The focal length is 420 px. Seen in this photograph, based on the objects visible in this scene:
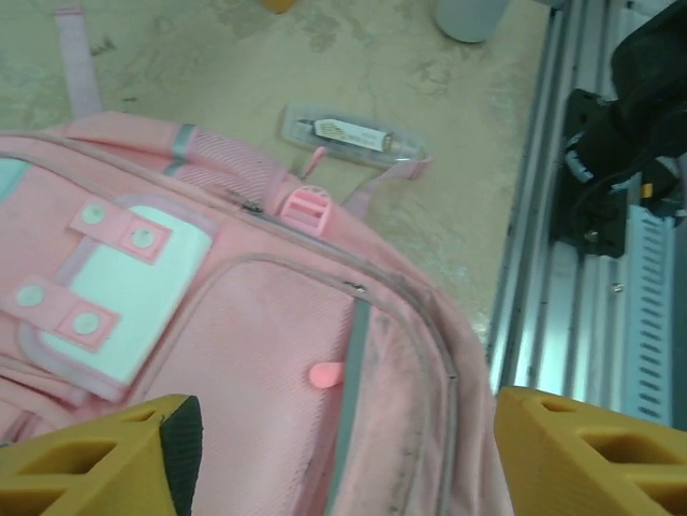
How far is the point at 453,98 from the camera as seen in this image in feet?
1.460

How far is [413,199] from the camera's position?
38.6 centimetres

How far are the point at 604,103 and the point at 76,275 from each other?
534mm

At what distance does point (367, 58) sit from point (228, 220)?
276mm

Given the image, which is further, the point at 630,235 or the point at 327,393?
the point at 630,235

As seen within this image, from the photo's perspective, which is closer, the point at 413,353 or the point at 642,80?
the point at 413,353

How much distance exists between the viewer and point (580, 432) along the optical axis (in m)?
0.071

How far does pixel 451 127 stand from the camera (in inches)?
16.85

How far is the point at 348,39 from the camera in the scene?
1.517 feet

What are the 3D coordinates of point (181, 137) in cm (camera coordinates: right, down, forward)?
(-12.2, -9.1, 32.2)

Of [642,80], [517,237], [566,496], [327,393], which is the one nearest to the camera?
[566,496]

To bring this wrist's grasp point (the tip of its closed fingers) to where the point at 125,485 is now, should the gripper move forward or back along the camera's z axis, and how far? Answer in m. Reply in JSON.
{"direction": "back", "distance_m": 0.029}

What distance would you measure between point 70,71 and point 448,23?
1.312 feet

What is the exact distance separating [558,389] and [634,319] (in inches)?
4.09

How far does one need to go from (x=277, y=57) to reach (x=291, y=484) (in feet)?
1.303

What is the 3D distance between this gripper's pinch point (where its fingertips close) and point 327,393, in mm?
146

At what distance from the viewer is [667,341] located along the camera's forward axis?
35.8 centimetres

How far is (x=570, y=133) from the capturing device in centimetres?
43.7

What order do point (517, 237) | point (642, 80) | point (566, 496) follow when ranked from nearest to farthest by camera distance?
point (566, 496) → point (642, 80) → point (517, 237)

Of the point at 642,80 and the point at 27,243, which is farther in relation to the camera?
the point at 642,80

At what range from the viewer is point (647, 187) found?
427mm

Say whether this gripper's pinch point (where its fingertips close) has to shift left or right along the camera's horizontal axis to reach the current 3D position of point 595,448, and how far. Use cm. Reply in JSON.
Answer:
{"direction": "right", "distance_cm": 4.4}

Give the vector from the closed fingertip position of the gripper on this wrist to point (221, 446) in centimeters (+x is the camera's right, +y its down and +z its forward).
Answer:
(-6.0, 6.2, 11.6)

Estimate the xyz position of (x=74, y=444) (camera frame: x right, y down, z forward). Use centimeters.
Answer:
(-4.6, 3.3, 7.2)

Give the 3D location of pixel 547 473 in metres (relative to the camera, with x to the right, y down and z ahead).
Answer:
(0.036, 0.037, 0.071)

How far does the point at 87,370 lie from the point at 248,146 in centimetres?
19.4

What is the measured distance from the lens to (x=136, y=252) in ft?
0.831
